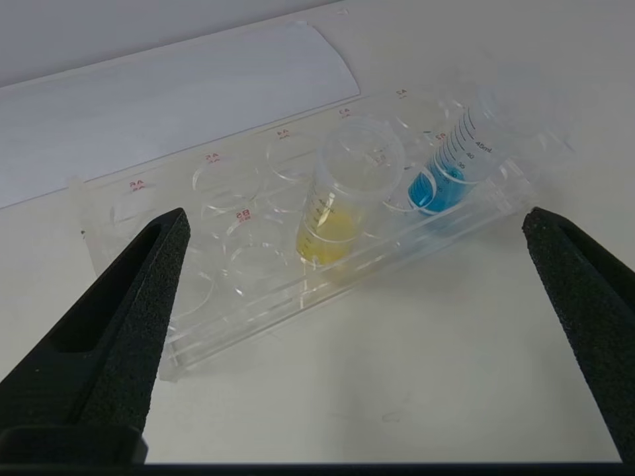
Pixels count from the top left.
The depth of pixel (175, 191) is 28.0 cm.
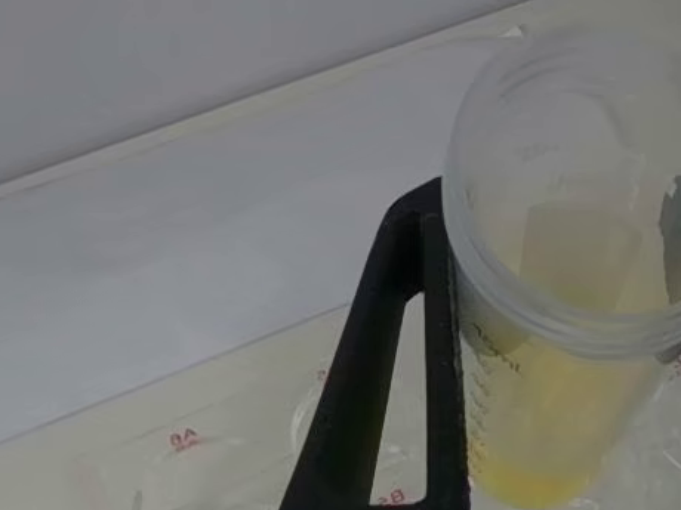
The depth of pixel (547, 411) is 11.9 cm.
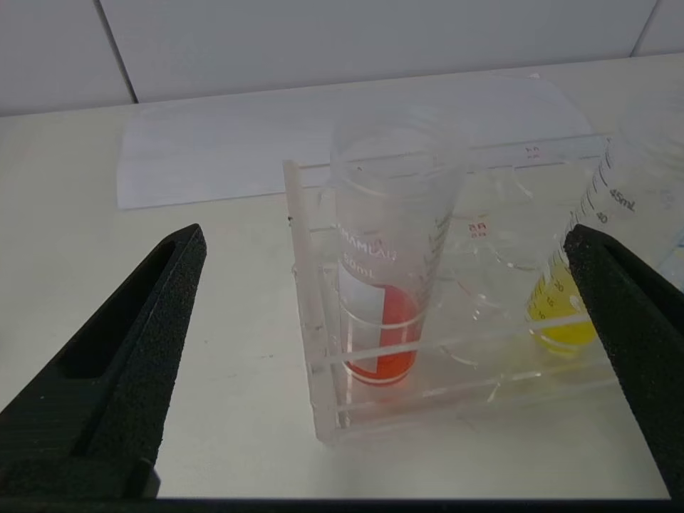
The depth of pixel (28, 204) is 27.0 cm.
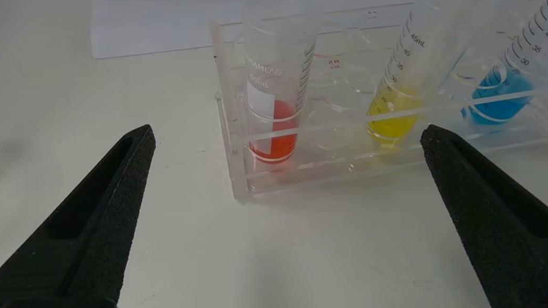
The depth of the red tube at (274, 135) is 17.2 cm.
